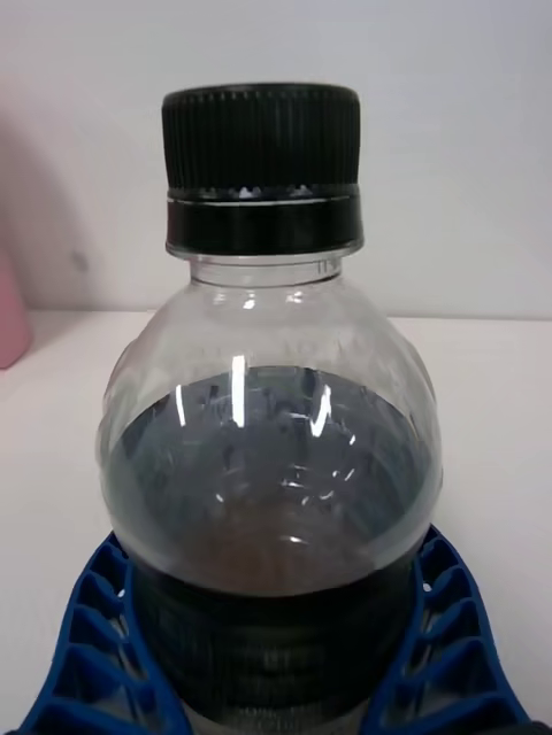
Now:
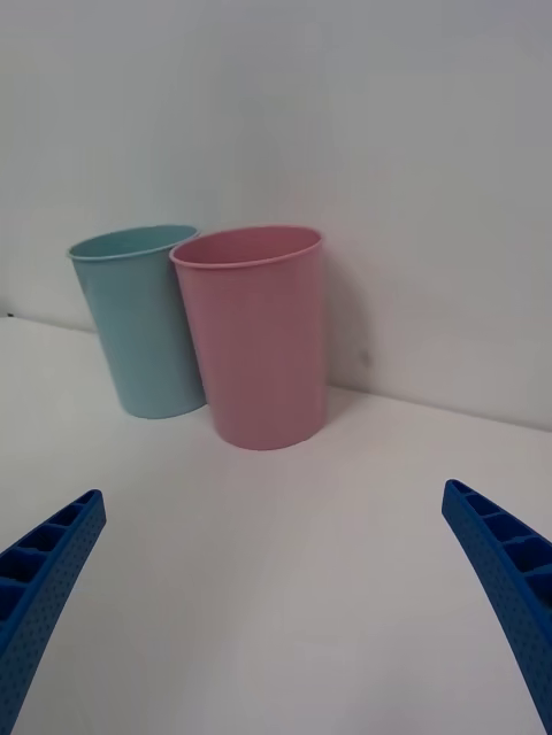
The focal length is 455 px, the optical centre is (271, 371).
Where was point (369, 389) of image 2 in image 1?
[93, 305]
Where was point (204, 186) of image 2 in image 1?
out of view
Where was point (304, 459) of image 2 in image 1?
out of view
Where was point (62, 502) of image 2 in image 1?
out of view
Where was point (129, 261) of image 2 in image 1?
out of view
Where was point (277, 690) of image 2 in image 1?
out of view
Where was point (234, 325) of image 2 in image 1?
out of view
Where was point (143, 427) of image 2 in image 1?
out of view
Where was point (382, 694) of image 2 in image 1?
out of view
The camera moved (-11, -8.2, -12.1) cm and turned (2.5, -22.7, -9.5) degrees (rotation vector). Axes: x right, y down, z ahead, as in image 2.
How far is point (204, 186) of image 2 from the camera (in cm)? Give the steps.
Match in image 1: out of view, so can't triangulate
Depth: about 59.2 cm
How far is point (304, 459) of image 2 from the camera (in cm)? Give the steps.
Match in image 1: out of view, so can't triangulate
Depth: about 49.7 cm
